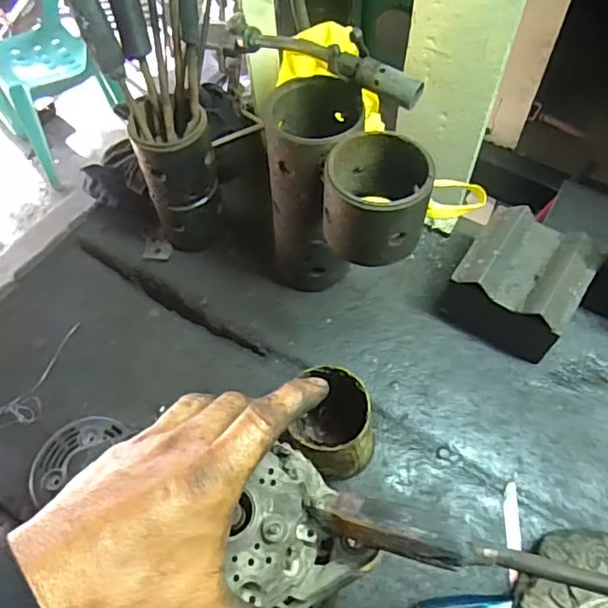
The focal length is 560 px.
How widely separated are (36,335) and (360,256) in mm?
387

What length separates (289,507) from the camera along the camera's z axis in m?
0.324

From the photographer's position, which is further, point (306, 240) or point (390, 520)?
point (306, 240)

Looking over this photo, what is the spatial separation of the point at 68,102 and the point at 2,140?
1.161ft

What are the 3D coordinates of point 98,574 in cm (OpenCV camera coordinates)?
(-8.9, 11.7, 24.2)

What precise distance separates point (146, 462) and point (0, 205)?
7.517 feet

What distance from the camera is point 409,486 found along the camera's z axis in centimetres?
54.5

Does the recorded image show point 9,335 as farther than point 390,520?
Yes

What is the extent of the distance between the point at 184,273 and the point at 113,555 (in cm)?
45.6

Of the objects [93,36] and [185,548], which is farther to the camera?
[93,36]

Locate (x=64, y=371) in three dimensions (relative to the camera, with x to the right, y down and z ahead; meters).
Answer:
(-0.266, 0.075, 0.622)

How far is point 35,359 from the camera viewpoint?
2.034 feet

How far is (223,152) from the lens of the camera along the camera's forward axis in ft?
2.102

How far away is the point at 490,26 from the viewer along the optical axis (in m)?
0.644

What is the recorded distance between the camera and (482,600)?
1.587 ft

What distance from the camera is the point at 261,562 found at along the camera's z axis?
0.311 metres

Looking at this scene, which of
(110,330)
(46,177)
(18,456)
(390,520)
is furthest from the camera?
(46,177)

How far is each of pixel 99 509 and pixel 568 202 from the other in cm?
91.1

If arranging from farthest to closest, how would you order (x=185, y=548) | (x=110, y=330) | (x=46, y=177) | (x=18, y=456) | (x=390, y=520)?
(x=46, y=177) > (x=110, y=330) > (x=18, y=456) > (x=390, y=520) > (x=185, y=548)

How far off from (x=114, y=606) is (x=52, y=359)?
0.437 m

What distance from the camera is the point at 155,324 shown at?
651 mm

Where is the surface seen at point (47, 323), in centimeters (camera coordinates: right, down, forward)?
(-29.3, 2.2, 63.8)

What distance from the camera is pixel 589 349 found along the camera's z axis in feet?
1.987
